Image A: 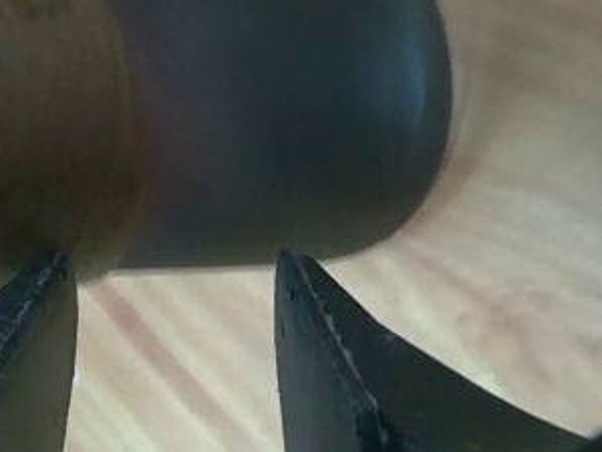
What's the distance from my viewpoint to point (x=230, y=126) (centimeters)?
Roughly 16.2cm from the viewpoint.

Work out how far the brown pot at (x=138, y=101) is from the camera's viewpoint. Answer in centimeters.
The depth is 15.1cm.

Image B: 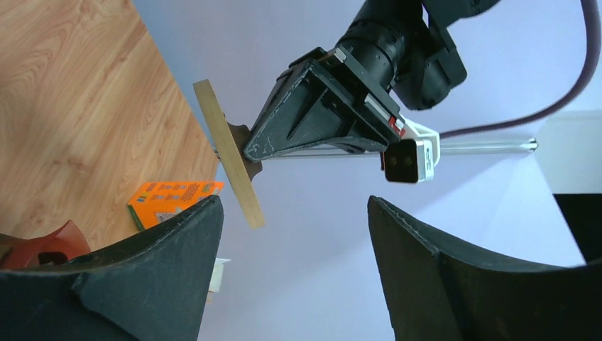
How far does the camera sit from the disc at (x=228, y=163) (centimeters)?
About 19.0cm from the camera.

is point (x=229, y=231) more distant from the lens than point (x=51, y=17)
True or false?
true

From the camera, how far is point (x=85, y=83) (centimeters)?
Depth: 45.3cm.

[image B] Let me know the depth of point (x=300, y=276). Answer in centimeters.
Maybe 75.2cm.

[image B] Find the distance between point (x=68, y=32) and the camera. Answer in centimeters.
Somewhere near 42.6cm.

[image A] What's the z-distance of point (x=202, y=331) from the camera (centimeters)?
Its depth is about 28.1cm.

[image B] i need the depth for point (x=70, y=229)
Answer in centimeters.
Roughly 28.1cm from the viewpoint.

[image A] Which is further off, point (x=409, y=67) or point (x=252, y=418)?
Point (x=252, y=418) is further.

